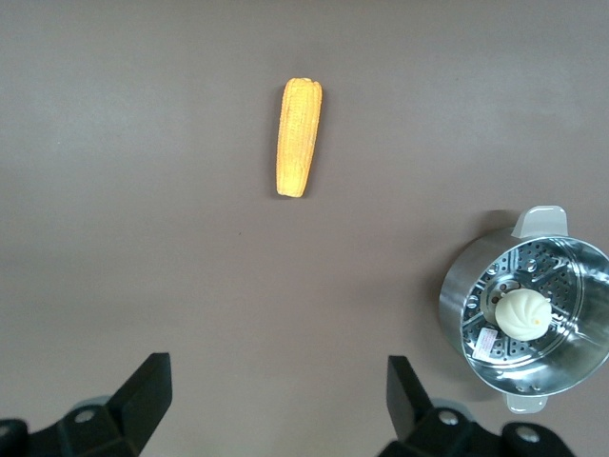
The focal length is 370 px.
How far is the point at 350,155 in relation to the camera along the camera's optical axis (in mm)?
530

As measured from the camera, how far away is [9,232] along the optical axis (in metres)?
0.523

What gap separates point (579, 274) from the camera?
1.845 ft

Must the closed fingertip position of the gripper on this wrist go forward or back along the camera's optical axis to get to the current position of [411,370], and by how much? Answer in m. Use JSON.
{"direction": "back", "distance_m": 0.034}

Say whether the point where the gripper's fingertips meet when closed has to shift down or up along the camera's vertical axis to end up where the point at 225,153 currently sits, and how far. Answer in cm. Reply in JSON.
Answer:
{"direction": "up", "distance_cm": 16.7}

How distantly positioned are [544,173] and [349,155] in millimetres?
300

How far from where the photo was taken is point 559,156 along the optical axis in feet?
1.799

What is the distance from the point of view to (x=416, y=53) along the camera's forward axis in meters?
0.508

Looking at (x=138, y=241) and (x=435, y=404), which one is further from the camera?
(x=435, y=404)

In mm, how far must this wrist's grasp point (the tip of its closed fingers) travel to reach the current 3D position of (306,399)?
491

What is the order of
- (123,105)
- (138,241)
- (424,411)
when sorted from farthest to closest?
(138,241) > (123,105) > (424,411)

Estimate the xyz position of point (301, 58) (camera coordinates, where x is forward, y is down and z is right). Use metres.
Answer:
(0.501, -0.234, -0.008)

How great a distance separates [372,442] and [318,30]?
0.654m

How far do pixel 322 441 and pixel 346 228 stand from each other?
36.8 centimetres

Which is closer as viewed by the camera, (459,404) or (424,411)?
(424,411)

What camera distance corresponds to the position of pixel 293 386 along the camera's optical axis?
1.959 feet

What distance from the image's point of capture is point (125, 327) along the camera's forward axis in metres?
0.560

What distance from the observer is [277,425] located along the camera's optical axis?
610 mm

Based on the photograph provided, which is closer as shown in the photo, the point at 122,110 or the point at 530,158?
the point at 122,110

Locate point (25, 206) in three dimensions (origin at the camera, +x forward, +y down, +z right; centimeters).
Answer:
(51.7, -3.4, -40.0)

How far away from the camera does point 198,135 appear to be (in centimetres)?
51.3

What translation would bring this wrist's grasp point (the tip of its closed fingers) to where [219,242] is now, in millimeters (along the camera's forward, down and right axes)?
(380, -42, -118)

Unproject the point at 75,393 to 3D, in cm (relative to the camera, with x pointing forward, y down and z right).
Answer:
(57.7, 25.9, -36.6)

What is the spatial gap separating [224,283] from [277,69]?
0.317 meters

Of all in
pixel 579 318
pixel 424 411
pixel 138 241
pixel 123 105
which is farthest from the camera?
pixel 579 318

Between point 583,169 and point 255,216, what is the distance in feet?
1.646

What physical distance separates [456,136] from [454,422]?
50.4 cm
